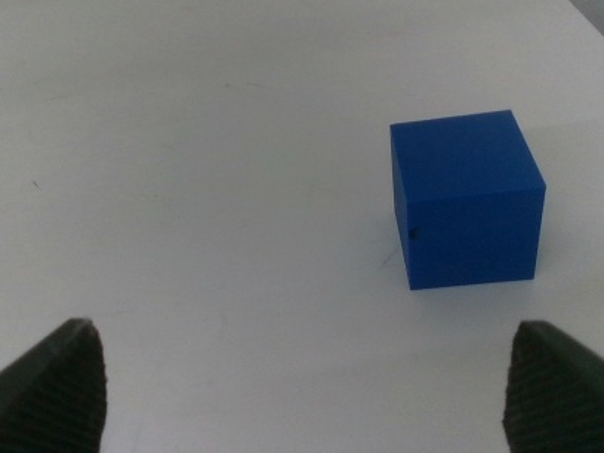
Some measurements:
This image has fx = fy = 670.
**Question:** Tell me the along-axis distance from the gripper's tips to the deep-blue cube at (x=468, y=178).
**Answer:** 0.138 m

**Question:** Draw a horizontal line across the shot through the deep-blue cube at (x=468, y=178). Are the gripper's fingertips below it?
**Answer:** Yes

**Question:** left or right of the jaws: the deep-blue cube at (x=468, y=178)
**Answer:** Right

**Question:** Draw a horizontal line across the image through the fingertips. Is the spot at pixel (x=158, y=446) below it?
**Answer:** Yes

